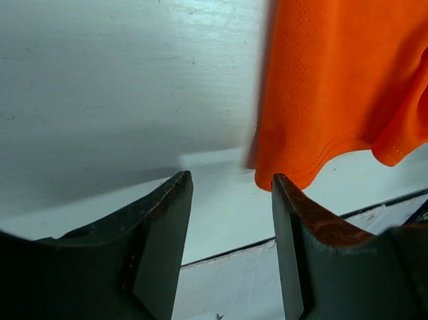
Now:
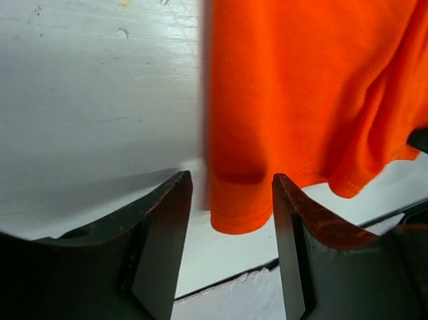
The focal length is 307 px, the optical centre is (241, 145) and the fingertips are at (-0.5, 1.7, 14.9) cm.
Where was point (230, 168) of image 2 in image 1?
[283, 124]
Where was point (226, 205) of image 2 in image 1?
[273, 162]
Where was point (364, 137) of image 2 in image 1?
[416, 100]
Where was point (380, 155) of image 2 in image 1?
out of view
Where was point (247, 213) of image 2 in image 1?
[294, 172]
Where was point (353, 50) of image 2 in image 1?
[417, 5]
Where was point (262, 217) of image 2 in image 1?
[309, 176]
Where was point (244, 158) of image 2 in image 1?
[297, 112]
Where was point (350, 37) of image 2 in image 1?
out of view
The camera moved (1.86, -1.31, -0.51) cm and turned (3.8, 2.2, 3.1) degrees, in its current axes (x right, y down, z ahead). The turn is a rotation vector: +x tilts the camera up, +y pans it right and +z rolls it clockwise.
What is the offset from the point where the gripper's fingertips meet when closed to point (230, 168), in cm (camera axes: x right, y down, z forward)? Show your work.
In image 1: (283, 124)
Lens distortion: small
Without the rotation = (283, 124) rotated by (-3.8, -2.2, -3.1) degrees = (270, 143)
Disparity in x = 270 - 230 = 40 px
Pixels from centre = 270 - 241 = 29 px
Depth = (focal length × move right - pixels from centre × move ahead) / disparity = (307 × 1.86 - 29 × (-0.51)) / 40 = (571.02 - (-14.79)) / 40 = 585.81 / 40 = 14.6 cm
Right of the camera = (x - centre x) × depth / focal length = (230 - 241) × 14.6 / 307 = -0.5 cm
Down from the camera = (y - centre y) × depth / focal length = (168 - 145) × 14.6 / 307 = 1.1 cm
Offset = (right, down, depth) - fingertips = (-0.5, 1.1, 14.6) - (-0.5, 1.7, 14.9) = (0.0, -0.6, -0.3) cm
Between the fingers? yes
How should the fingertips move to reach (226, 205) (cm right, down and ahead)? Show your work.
In image 1: (273, 162)
Lens distortion: small
Without the rotation = (273, 162) rotated by (-3.8, -2.2, -3.1) degrees = (263, 181)
Disparity in x = 263 - 226 = 37 px
Pixels from centre = 263 - 241 = 22 px
Depth = (focal length × move right - pixels from centre × move ahead) / disparity = (307 × 1.86 - 22 × (-0.51)) / 37 = (571.02 - (-11.22)) / 37 = 582.24 / 37 = 15.7 cm
Right of the camera = (x - centre x) × depth / focal length = (226 - 241) × 15.7 / 307 = -0.8 cm
Down from the camera = (y - centre y) × depth / focal length = (205 - 145) × 15.7 / 307 = 3.1 cm
Offset = (right, down, depth) - fingertips = (-0.8, 3.1, 15.7) - (-0.5, 1.7, 14.9) = (-0.3, 1.4, 0.8) cm
Between the fingers? maybe
